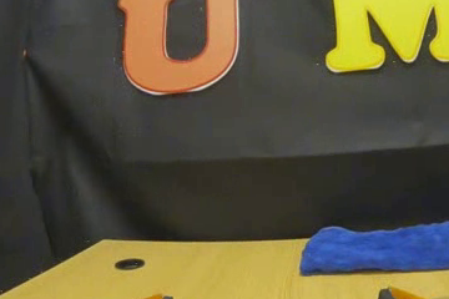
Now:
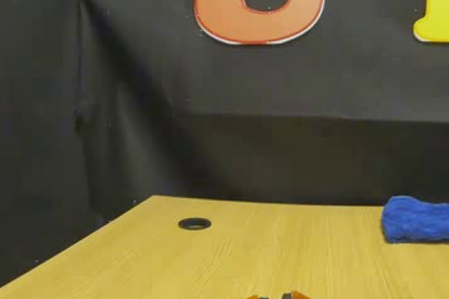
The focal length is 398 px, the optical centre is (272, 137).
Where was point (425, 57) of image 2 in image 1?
[341, 87]
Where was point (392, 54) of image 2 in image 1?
[307, 87]
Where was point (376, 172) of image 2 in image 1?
[305, 205]
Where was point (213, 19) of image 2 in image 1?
[140, 72]
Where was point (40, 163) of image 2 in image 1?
[3, 214]
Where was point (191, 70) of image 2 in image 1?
[125, 120]
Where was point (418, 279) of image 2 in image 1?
out of view
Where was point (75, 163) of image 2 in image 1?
[35, 212]
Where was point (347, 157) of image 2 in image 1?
[273, 193]
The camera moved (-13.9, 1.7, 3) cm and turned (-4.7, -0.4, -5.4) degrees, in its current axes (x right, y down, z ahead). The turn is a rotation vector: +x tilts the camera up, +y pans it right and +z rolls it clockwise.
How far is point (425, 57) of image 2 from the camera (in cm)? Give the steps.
Match in image 1: (341, 87)
Lens distortion: too large to triangulate
Depth by eye: about 67.4 cm
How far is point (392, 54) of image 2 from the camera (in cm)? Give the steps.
Match in image 1: (307, 87)
Lens distortion: too large to triangulate
Depth by eye: about 69.0 cm
